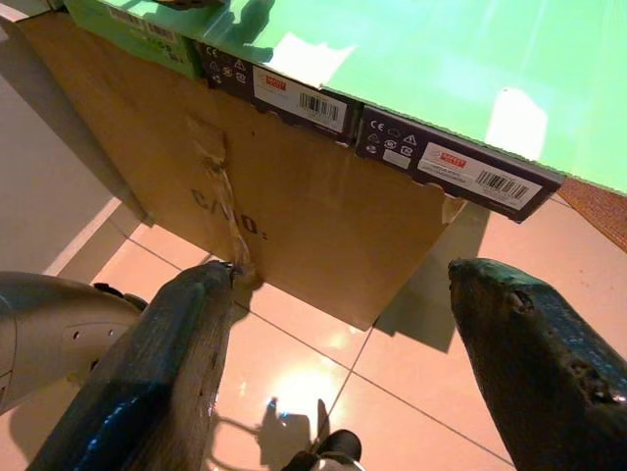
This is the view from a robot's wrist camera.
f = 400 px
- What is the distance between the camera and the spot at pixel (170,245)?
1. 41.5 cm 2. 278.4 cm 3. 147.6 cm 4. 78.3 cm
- 4. 78.3 cm
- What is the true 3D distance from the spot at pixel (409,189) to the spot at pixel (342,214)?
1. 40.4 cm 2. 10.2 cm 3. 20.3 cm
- 2. 10.2 cm
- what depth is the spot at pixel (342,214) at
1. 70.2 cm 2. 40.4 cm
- 2. 40.4 cm
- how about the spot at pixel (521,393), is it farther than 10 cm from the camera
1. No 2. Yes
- 1. No
